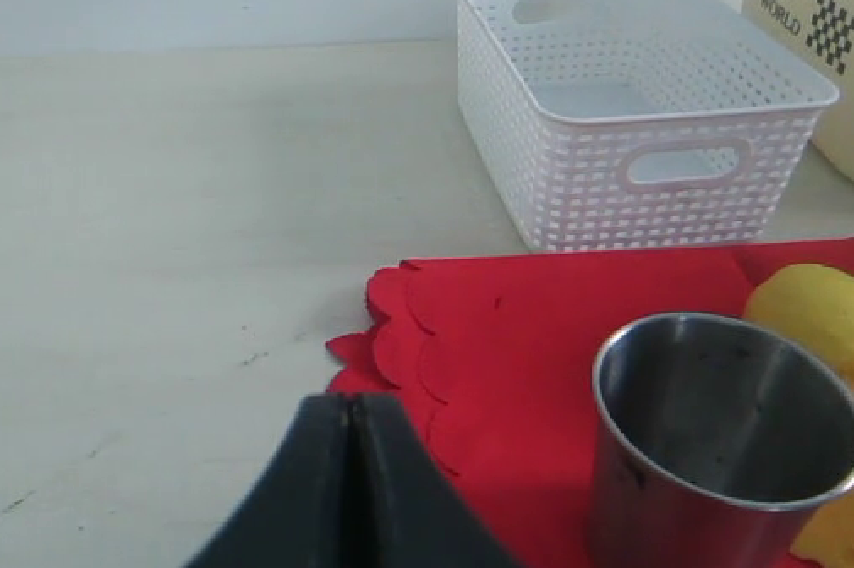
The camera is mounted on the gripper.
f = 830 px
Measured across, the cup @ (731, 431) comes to 9.9 cm.
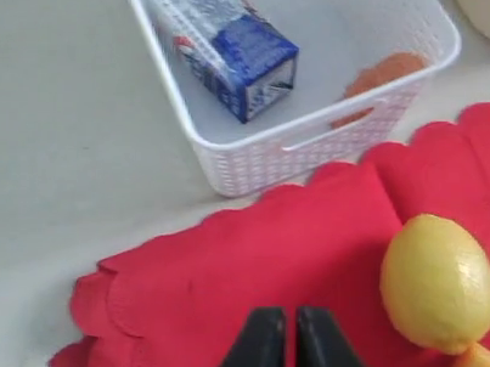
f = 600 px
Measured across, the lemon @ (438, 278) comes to 6.4 cm.
